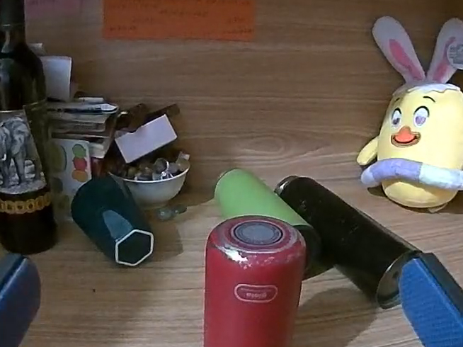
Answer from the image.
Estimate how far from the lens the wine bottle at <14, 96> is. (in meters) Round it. 0.39 meters
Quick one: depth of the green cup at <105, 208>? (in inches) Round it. 17 inches
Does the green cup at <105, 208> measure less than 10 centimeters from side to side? yes
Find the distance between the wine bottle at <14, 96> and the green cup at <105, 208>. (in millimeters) 147 millimeters
